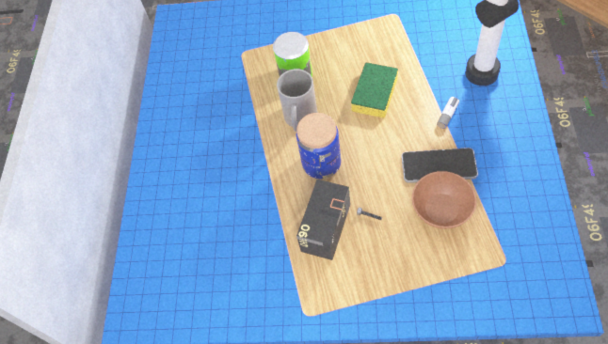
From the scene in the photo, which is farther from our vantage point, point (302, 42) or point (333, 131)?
point (302, 42)

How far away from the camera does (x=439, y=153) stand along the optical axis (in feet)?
3.98

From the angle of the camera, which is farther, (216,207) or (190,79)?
(190,79)

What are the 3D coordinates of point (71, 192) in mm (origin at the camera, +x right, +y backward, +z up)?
(-421, -1100, -37)

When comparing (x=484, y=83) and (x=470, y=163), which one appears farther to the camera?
(x=484, y=83)

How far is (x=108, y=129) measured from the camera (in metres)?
1.28

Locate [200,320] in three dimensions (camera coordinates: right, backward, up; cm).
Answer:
(-18.8, -110.4, -26.9)

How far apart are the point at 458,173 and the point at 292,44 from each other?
42.7 centimetres

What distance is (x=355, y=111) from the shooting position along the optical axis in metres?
1.29

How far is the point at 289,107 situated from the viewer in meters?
1.23

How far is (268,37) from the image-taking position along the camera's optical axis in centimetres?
142.8

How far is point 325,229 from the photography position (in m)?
1.08

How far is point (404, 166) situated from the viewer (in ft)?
3.96

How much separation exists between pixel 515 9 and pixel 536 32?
1.09 meters

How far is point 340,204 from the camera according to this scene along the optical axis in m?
1.10

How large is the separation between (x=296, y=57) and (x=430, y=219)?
1.389 ft

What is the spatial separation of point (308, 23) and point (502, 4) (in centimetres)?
48.2
